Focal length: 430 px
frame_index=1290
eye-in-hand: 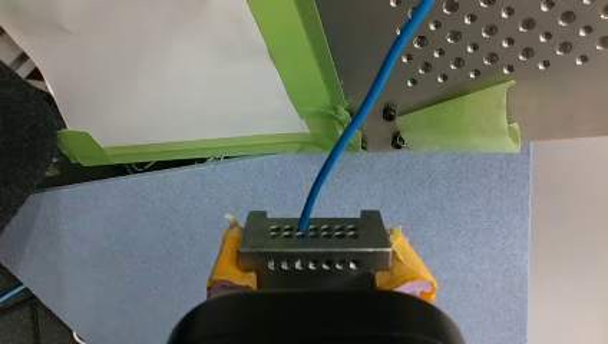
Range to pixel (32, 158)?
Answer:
420 mm
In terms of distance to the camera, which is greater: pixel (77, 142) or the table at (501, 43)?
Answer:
pixel (77, 142)
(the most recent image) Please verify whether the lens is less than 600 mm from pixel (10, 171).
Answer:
yes
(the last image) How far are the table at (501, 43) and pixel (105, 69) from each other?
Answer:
314 mm
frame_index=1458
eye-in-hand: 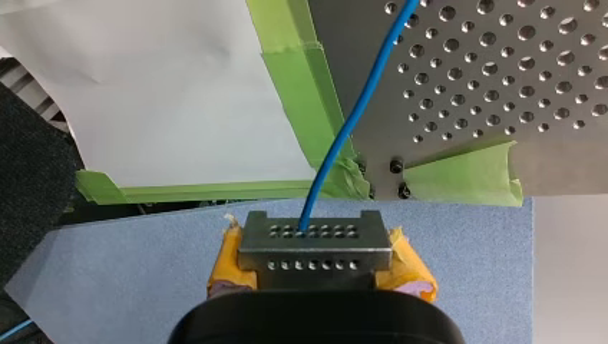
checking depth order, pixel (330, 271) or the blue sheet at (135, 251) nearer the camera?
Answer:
pixel (330, 271)
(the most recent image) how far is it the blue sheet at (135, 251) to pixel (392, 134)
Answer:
339 mm
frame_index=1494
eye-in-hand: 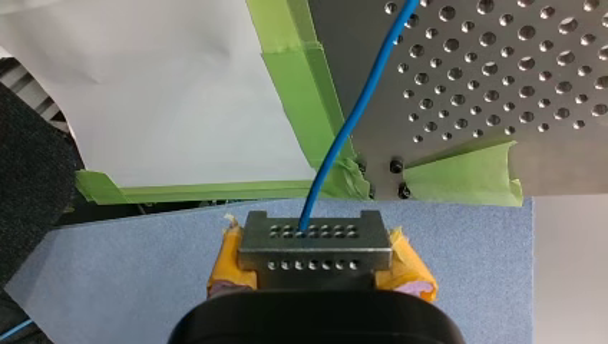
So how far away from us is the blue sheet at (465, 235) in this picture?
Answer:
419 mm
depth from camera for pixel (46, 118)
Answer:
450 mm
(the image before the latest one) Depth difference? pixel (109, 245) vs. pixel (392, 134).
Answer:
182 mm
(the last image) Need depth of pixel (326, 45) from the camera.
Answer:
283 mm
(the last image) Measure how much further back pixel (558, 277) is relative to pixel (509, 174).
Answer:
177 mm
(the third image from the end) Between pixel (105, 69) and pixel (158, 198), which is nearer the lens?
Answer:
pixel (105, 69)
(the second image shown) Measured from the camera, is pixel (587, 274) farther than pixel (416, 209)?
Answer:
yes
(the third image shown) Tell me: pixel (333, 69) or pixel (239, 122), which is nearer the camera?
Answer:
pixel (333, 69)
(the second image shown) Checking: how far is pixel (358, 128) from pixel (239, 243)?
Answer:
223 mm
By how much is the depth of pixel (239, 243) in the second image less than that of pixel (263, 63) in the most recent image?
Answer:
184 mm
